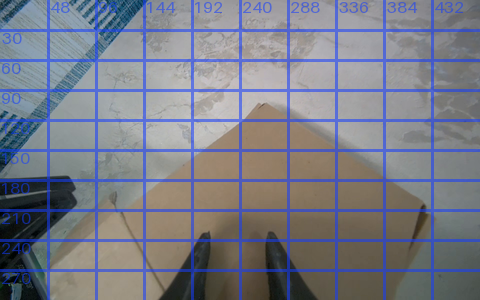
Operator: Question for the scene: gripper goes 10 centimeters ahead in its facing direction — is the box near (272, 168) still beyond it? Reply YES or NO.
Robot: NO
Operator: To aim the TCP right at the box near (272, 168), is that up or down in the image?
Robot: up
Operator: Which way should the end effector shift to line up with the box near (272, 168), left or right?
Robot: right
